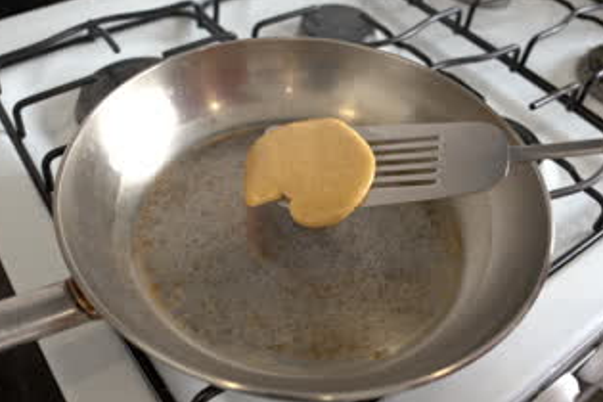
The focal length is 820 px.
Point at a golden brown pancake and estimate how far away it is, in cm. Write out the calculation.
Position in the image: (311, 171)
Endpoints: (245, 169), (374, 171)
Apparent size = √((374 − 245)² + (171 − 169)²) = 129 px
True size ≈ 7.1 cm
Distance from the camera = focal length × true size ÷ apparent size = 820 × 7.1 ÷ 129 = 45.1 cm
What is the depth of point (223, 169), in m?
0.51
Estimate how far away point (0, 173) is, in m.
0.49
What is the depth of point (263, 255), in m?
0.46
